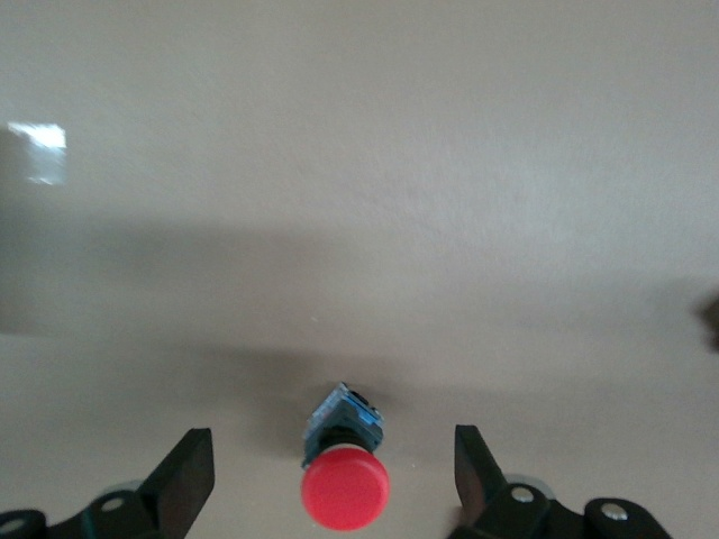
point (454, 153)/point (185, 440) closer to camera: point (185, 440)
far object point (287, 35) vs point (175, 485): point (287, 35)
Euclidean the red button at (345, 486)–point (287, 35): 9 inches
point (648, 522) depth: 4 inches
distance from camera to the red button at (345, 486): 8 inches
